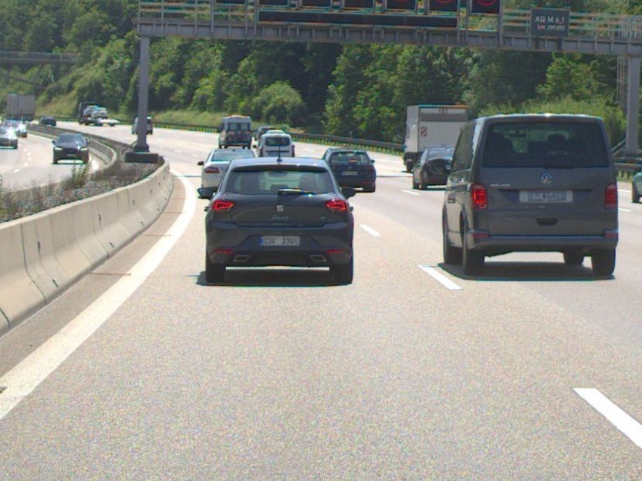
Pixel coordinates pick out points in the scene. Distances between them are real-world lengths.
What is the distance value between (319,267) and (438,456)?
52.2 feet

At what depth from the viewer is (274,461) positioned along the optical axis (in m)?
12.9

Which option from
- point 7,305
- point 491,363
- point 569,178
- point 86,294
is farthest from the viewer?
point 569,178

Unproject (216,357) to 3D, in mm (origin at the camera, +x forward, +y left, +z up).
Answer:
(19004, 749, -832)

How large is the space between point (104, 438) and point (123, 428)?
0.48 m

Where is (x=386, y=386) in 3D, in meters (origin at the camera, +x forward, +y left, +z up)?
(16.96, -0.42, -0.93)

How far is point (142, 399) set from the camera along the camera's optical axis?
1599 centimetres

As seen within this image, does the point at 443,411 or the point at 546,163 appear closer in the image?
the point at 443,411

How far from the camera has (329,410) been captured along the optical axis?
15.4 meters

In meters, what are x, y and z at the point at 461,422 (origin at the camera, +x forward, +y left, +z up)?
(14.76, -0.78, -1.01)

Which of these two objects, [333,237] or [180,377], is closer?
[180,377]

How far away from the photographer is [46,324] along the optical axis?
2260cm

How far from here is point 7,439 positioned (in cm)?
1386

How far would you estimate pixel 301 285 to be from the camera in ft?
93.8

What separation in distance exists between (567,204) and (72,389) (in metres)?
14.5

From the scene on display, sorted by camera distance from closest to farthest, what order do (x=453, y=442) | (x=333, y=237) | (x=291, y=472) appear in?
(x=291, y=472) → (x=453, y=442) → (x=333, y=237)

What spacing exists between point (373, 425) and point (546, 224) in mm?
15996

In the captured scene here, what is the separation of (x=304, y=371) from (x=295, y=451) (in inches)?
185

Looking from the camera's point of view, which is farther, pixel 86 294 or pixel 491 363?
pixel 86 294

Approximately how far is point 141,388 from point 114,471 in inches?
166

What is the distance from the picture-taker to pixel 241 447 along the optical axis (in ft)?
44.4

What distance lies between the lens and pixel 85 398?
630 inches

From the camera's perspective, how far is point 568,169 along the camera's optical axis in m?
30.3
